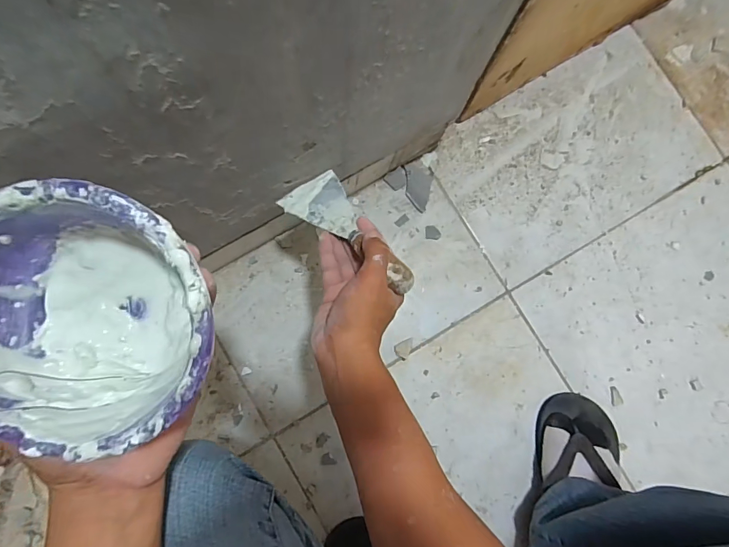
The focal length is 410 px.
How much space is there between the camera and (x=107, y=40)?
179mm

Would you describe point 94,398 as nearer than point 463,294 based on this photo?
Yes

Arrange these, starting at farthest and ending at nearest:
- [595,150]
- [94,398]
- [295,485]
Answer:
[595,150] → [295,485] → [94,398]

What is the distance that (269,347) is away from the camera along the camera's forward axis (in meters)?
0.60

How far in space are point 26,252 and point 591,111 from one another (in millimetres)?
748

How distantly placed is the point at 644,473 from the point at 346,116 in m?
0.64

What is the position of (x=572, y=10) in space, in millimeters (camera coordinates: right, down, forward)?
(233, -297, 490)

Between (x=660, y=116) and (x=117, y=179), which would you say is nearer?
(x=117, y=179)

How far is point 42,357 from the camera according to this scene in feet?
0.73

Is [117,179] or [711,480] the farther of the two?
[711,480]

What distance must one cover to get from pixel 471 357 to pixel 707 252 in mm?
396

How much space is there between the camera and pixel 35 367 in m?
0.22

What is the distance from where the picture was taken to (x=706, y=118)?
687 millimetres

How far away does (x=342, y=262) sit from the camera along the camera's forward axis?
422 millimetres

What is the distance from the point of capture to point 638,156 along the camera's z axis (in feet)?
2.19

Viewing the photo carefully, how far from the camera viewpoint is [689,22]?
70.3 centimetres

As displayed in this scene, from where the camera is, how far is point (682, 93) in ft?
2.27

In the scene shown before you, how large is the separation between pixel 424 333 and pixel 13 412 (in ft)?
1.63

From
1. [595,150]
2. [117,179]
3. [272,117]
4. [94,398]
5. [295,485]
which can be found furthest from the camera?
[595,150]

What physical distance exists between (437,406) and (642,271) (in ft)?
1.22

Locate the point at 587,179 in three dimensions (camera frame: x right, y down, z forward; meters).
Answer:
(0.339, -0.143, 0.658)

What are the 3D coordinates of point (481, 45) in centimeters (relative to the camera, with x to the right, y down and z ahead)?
(10.7, -21.0, 39.4)

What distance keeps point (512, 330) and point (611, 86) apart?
0.42 m
